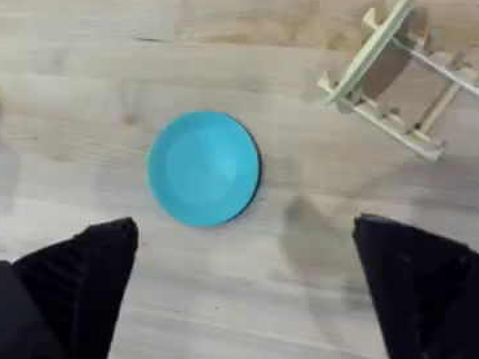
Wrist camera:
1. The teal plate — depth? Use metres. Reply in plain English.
Estimated at 0.476 m.
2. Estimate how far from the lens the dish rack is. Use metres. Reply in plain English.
That's 0.435 m.
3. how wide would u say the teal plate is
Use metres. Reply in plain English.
Something like 0.115 m.
